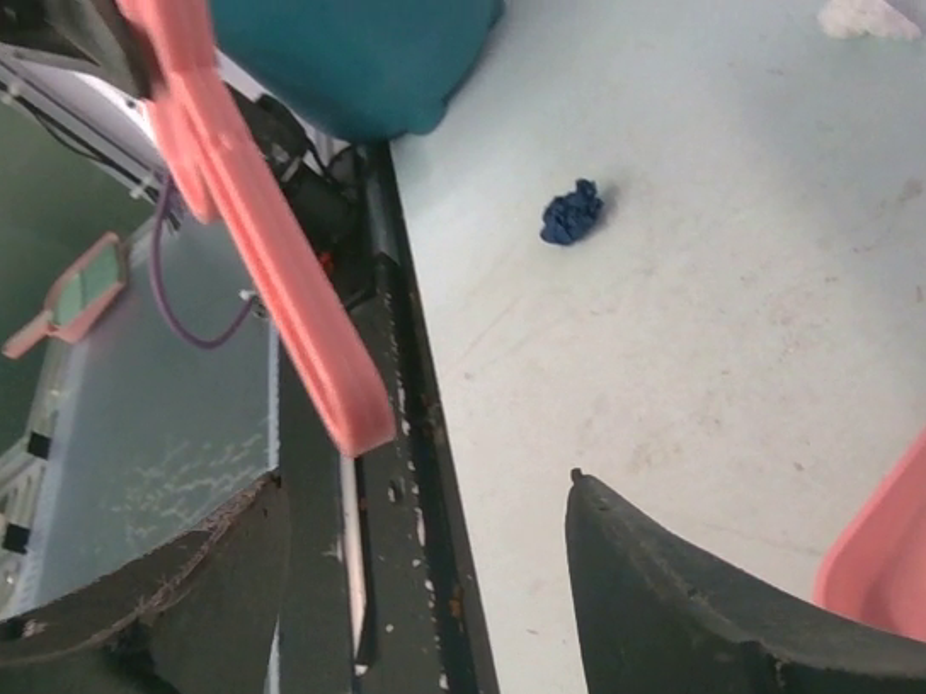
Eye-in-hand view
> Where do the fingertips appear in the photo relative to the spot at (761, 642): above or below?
In the photo, the fingertips are above the spot at (761, 642).
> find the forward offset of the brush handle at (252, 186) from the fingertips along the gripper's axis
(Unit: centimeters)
Estimated 4.2 centimeters.
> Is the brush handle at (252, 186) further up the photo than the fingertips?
Yes.
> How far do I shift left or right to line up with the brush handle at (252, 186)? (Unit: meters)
Close to 0.034 meters to the left.
